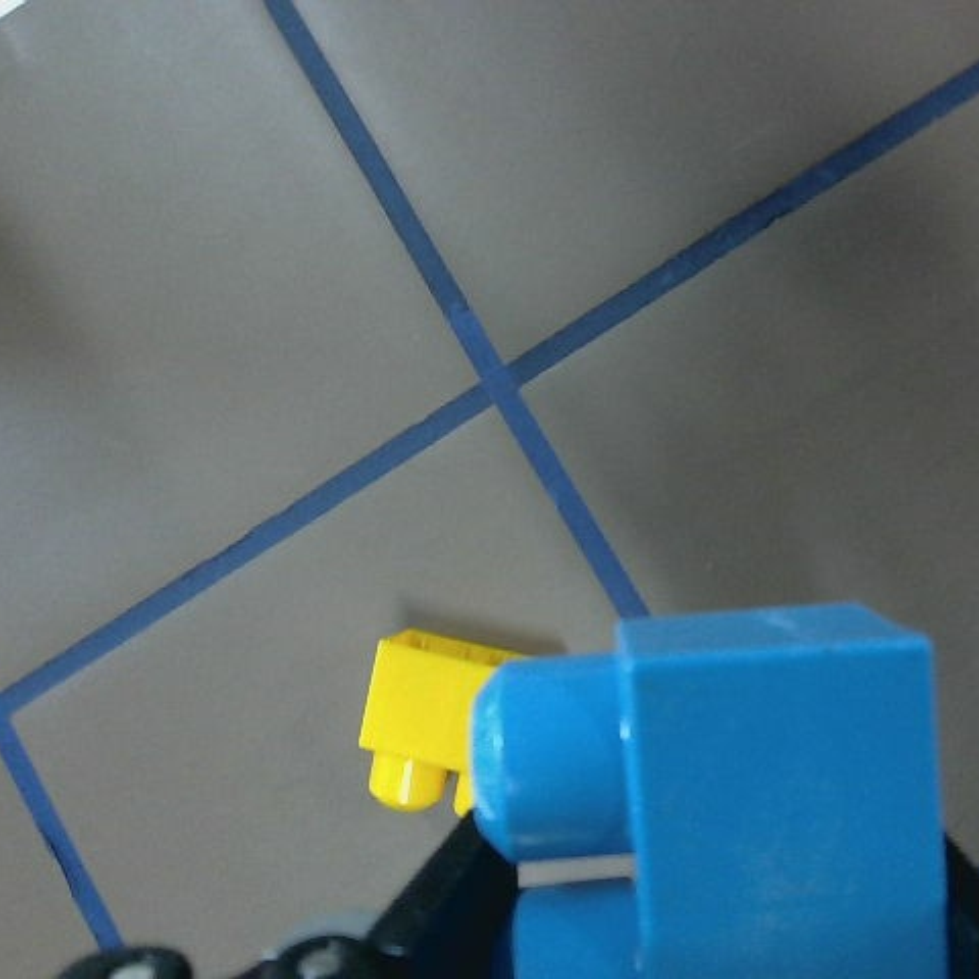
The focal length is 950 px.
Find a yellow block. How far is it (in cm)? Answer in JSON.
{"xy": [427, 678], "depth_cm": 32.2}
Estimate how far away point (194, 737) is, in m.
0.364
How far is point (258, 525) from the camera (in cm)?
36.4
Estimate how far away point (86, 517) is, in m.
0.371
